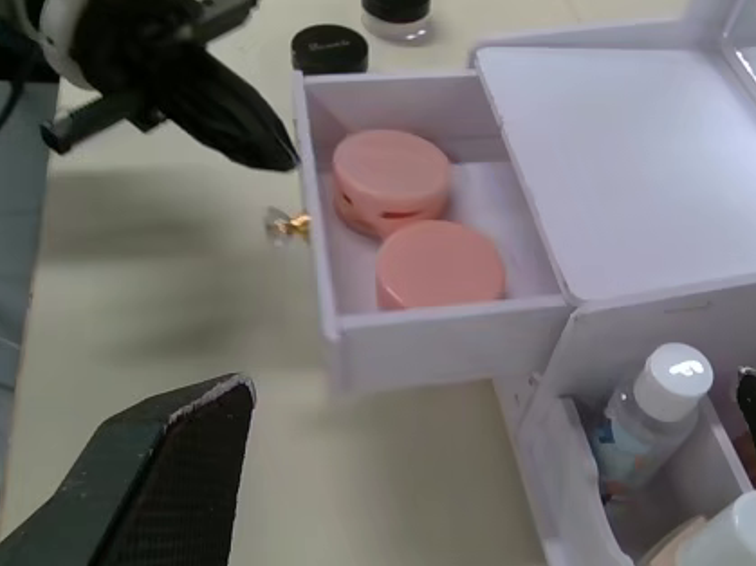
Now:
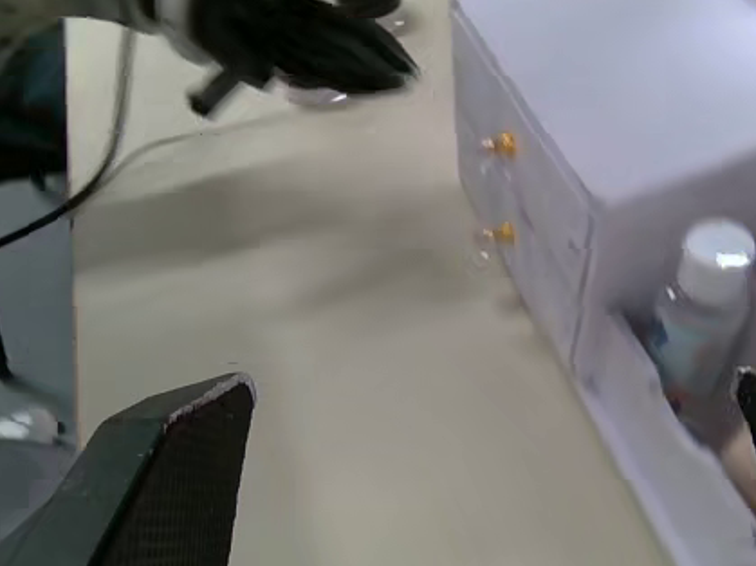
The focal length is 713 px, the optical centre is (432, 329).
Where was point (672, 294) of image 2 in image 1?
[624, 398]
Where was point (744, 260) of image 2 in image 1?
[699, 388]
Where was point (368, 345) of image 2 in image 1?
[323, 369]
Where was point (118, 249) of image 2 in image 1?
[86, 216]
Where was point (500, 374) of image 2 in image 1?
[446, 424]
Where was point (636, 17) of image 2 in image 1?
[646, 112]
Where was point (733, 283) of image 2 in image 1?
[684, 406]
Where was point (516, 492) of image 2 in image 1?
[440, 548]
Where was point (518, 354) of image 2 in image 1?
[467, 407]
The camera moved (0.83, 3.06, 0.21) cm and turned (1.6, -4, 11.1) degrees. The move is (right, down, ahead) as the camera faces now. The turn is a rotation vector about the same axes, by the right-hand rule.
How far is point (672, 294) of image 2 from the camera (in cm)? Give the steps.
Same point in image 1: (624, 398)
Lens distortion: small
Without the rotation = (624, 398) rotated by (-1.6, 4, -11.1) degrees = (691, 376)
Shift in y = 376 - 294 = 82 px
Pixels from centre = 376 - 329 = 47 px
Depth = (focal length · move down - pixels from centre · move ahead) / shift = (713 · 3.06 - 47 · 0.21) / 82 = (2181.78 - 9.87) / 82 = 2171.91 / 82 = 26.5 cm
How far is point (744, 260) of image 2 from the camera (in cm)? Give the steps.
Same point in image 1: (699, 388)
Lens distortion: small
Without the rotation = (699, 388) rotated by (-1.6, 4, -11.1) degrees = (766, 351)
Shift in y = 351 - 260 = 91 px
Pixels from centre = 351 - 329 = 22 px
Depth = (focal length · move down - pixels from centre · move ahead) / shift = (713 · 3.06 - 22 · 0.21) / 91 = (2181.78 - 4.62) / 91 = 2177.16 / 91 = 23.9 cm
